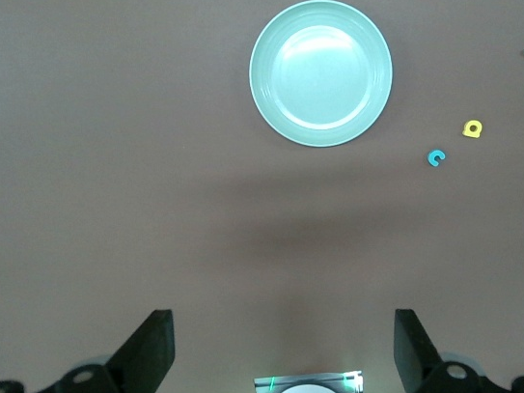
How wide does the plate @ (x=321, y=60) measure? 19.4 cm.
